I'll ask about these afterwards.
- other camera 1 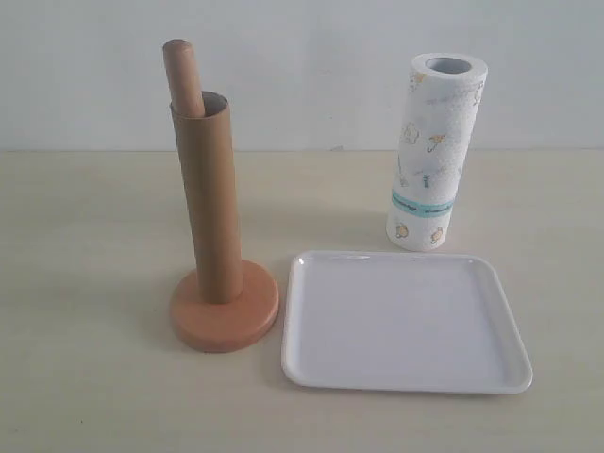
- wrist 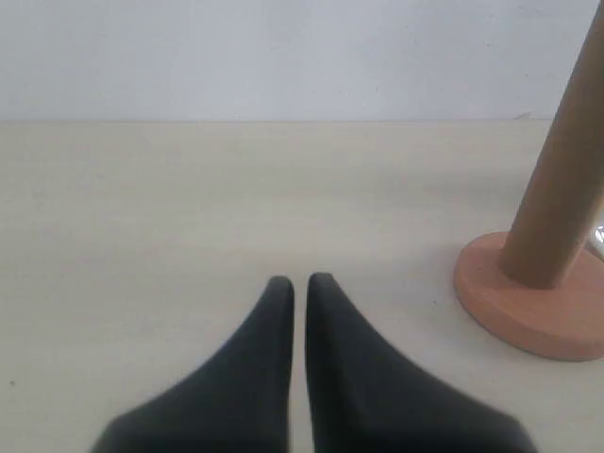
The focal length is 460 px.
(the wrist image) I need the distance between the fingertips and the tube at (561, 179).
26.0 cm
